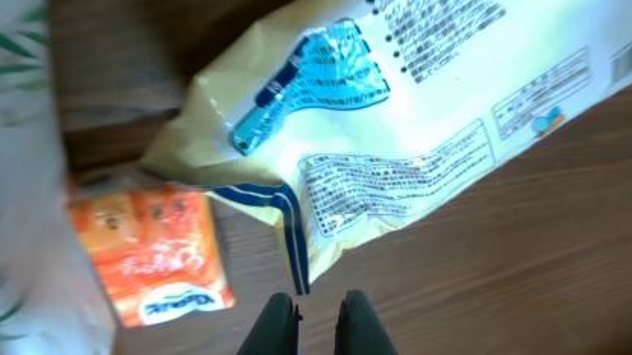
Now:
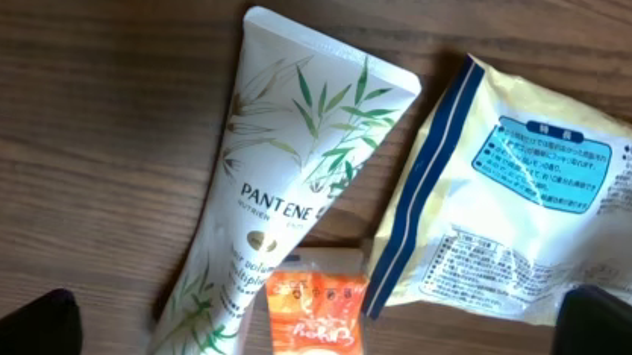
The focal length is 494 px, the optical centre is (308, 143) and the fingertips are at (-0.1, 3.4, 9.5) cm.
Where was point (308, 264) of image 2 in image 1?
[121, 182]
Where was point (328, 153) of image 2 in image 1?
out of view
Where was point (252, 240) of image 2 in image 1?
out of view
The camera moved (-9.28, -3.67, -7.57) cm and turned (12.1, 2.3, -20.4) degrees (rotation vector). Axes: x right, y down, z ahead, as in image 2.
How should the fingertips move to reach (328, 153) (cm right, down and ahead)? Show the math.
In image 1: out of view, so can't triangulate
Depth ≈ 19.7 cm
Right of the camera = (x - centre x) · depth / focal length = (328 - 308) · 19.7 / 494 = 0.8 cm
Down from the camera = (y - centre y) · depth / focal length = (153 - 143) · 19.7 / 494 = 0.4 cm
Offset = (right, down, depth) - fingertips = (0.8, 0.4, 19.7) - (-0.1, 3.4, 9.5) = (0.9, -3.0, 10.2) cm
Between the fingers? no
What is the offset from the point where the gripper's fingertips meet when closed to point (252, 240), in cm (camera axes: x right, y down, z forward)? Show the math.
In image 1: out of view, so can't triangulate
Depth ≈ 20.6 cm
Right of the camera = (x - centre x) · depth / focal length = (252 - 308) · 20.6 / 494 = -2.3 cm
Down from the camera = (y - centre y) · depth / focal length = (240 - 143) · 20.6 / 494 = 4.0 cm
Offset = (right, down, depth) - fingertips = (-2.3, 4.0, 20.6) - (-0.1, 3.4, 9.5) = (-2.2, 0.6, 11.1) cm
Between the fingers? no
